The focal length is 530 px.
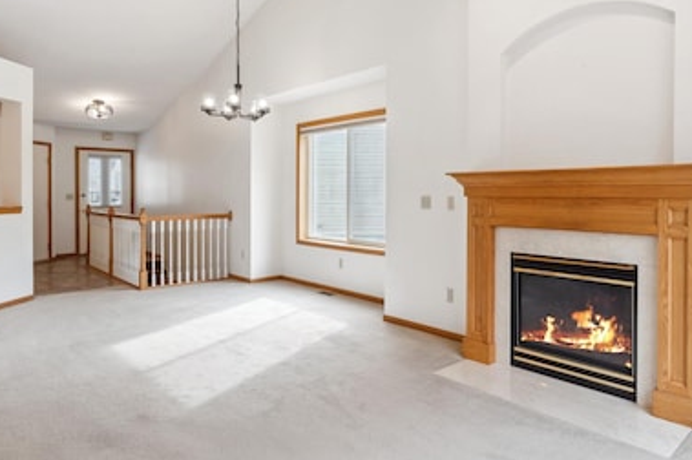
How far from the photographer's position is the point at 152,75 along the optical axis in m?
8.00

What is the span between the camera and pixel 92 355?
4321 mm

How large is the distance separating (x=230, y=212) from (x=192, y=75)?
229 centimetres

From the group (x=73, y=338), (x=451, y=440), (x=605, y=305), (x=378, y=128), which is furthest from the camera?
(x=378, y=128)

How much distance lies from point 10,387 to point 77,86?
562 cm

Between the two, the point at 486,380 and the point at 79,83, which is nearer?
the point at 486,380

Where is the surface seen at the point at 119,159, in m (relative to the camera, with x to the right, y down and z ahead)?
(-4.28, -1.39, 10.82)

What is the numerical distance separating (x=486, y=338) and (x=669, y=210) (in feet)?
5.12

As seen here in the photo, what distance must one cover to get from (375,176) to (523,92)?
2507 millimetres

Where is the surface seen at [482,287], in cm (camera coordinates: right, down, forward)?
(100, 41, 379)

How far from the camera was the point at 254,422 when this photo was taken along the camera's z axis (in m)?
3.00

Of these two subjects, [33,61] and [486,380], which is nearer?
[486,380]

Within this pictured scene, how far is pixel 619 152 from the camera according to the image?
3.16 meters

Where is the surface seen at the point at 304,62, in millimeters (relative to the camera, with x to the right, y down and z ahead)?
(-447, -1894, 5990)

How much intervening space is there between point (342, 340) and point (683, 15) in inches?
132

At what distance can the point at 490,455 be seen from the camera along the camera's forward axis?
2.53m

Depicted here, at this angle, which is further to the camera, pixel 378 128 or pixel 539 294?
pixel 378 128

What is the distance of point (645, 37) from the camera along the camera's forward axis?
2991 mm

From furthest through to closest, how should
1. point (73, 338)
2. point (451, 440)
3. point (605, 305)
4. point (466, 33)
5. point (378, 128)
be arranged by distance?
point (378, 128) → point (73, 338) → point (466, 33) → point (605, 305) → point (451, 440)

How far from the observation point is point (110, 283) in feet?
24.1

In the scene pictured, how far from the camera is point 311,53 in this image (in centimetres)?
587

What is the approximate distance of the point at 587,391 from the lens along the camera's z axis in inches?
127

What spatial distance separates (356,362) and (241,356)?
862 millimetres
